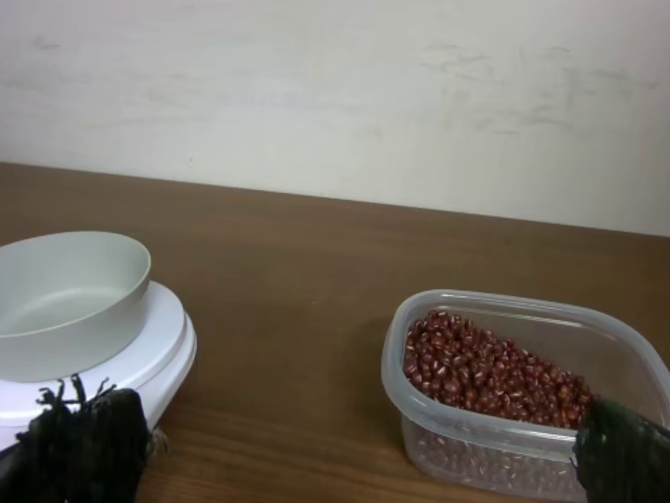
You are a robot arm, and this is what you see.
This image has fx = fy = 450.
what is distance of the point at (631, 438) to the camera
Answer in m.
0.074 metres
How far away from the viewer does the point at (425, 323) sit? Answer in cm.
29.6 centimetres
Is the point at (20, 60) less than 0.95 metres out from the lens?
yes
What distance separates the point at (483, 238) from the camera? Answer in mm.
546 millimetres
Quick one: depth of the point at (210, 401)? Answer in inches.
12.6 inches
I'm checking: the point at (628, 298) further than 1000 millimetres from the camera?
no
